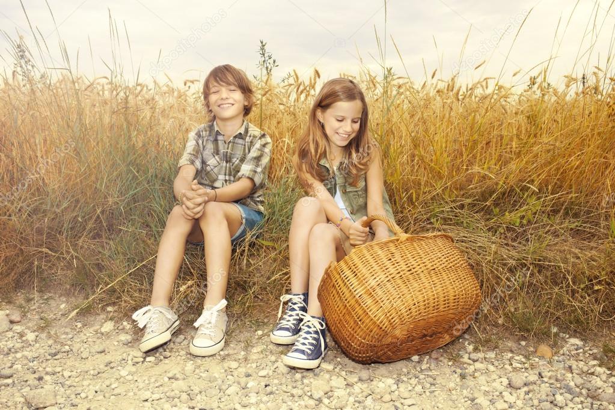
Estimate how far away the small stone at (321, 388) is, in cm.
218.8
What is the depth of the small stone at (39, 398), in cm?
216.0
